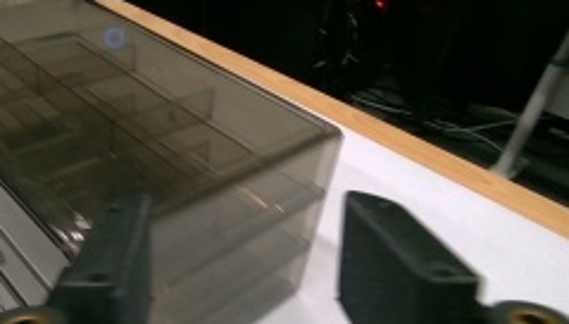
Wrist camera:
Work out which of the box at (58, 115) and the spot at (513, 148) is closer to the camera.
box at (58, 115)

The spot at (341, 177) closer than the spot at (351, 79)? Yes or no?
yes

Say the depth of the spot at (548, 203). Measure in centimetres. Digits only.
44.4

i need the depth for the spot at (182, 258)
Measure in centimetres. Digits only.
18.3

